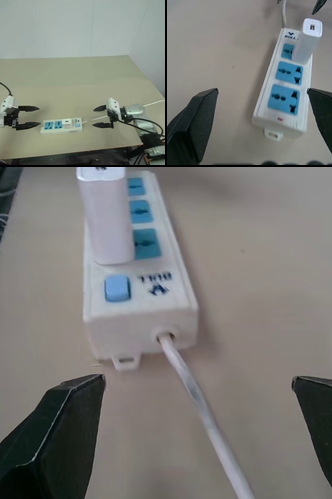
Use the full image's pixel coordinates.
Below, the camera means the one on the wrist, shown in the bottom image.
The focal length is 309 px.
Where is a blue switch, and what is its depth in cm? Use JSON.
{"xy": [115, 288], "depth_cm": 16.4}
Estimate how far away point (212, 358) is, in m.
0.19
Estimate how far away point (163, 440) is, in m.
0.15
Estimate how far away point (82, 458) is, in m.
0.08
